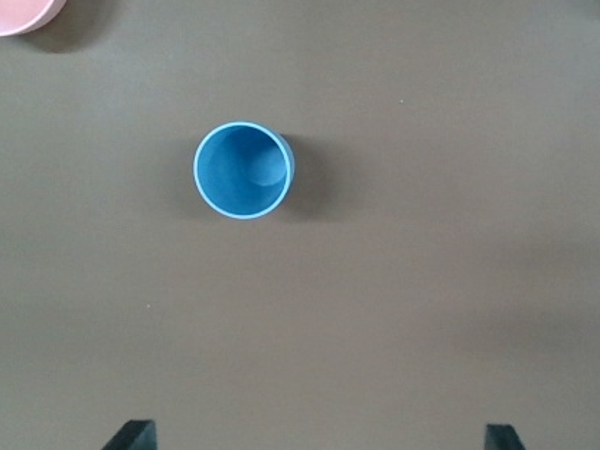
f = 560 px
Next: the spot at pixel x=406, y=71 or the spot at pixel x=142, y=443, which is closer to the camera? Format: JSON
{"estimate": "spot at pixel x=142, y=443"}
Estimate depth: the spot at pixel x=416, y=338. [cm] No need to be exact. Format: JSON
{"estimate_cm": 58}
depth from camera for the spot at pixel x=408, y=168
[cm] No need to be exact. Format: JSON
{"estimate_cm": 55}
How far is the spot at pixel x=408, y=168 to the spot at pixel x=231, y=355 in cm? No need to be exact. Format: JSON
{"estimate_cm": 27}
I'd like the distance from the camera to the spot at pixel x=231, y=355. [cm] No need to be exact. Format: JSON
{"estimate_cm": 61}
